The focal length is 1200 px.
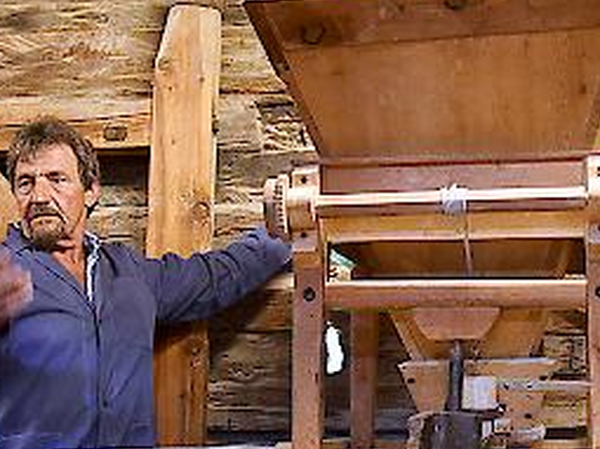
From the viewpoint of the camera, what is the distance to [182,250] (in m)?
3.47

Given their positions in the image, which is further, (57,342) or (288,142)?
(288,142)

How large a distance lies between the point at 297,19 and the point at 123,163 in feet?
5.27

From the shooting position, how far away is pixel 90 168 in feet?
10.9

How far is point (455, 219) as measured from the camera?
7.54 feet

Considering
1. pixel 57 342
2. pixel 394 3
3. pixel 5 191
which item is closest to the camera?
pixel 394 3

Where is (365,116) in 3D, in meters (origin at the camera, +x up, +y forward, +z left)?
(0.21, 2.33, -0.13)

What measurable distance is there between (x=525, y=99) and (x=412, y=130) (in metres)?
0.23

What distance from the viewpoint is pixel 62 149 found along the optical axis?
324cm

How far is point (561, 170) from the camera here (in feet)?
7.32

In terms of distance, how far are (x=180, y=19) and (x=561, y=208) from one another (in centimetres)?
178

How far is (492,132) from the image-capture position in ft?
7.59

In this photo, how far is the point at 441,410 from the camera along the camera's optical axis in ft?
7.81

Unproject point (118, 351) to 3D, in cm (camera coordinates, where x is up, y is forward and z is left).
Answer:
(-32, 311, 46)

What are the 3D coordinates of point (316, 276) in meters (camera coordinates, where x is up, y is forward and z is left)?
(-0.10, 2.32, -0.03)

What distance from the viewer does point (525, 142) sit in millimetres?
2326

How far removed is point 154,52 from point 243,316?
86 centimetres

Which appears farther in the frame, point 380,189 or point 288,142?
point 288,142

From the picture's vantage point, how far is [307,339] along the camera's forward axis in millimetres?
2320

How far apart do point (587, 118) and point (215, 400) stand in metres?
1.62

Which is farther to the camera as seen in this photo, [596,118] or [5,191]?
[5,191]

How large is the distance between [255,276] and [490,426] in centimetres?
122

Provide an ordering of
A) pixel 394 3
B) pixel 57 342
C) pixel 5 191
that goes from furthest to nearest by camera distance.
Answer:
pixel 5 191 > pixel 57 342 > pixel 394 3
